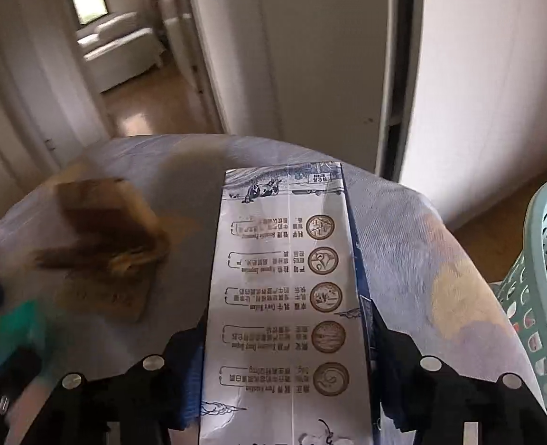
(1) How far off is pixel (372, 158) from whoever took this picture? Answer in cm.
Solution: 54.5 centimetres or so.
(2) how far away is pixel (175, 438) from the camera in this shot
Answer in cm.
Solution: It's roughly 10.2 centimetres from the lens.
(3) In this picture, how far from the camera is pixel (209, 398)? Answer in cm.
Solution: 8.2 centimetres.
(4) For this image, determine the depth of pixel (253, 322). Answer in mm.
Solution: It's 95 millimetres away.
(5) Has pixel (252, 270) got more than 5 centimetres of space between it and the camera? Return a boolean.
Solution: True
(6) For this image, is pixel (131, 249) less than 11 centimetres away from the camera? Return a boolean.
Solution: False
